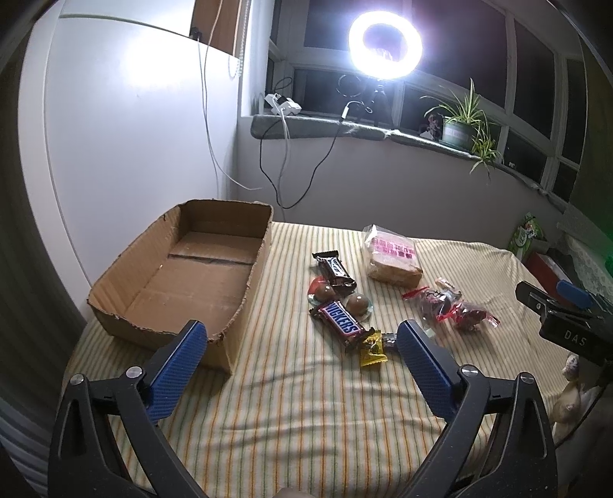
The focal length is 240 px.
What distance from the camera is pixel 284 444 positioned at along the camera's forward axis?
0.145 metres

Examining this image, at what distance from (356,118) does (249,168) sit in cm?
40.5

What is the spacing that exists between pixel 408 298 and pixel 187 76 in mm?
562

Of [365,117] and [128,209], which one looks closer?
[128,209]

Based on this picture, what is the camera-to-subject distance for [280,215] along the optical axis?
807 mm

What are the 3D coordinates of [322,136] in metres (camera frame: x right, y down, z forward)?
(0.062, -0.359, 0.649)

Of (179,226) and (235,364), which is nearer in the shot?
(235,364)

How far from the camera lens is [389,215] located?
2.518 feet

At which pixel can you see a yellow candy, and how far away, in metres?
(371, 349), 0.222 metres

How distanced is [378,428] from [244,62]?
0.871m

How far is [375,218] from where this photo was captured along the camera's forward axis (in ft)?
2.559

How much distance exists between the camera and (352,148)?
2.166ft

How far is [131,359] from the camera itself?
0.601ft

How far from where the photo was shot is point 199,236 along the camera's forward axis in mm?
382

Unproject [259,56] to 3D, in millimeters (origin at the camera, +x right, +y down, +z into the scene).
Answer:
(-157, -741, 637)

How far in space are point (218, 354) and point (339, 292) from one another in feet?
0.589

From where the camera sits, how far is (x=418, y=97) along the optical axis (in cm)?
107.9

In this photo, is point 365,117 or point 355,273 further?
point 365,117

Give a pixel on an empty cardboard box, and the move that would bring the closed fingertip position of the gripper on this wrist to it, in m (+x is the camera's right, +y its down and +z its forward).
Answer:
(191, 276), offset (-0.152, -0.006, 0.169)

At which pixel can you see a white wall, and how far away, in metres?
(134, 134), 0.253 metres
